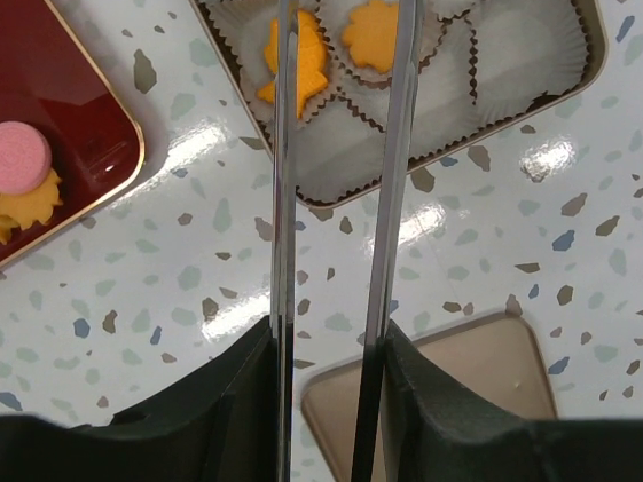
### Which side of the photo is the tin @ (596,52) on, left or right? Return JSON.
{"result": "right"}

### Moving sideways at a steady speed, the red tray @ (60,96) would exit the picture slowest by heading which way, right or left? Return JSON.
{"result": "right"}

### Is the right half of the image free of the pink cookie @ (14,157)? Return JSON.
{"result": "yes"}

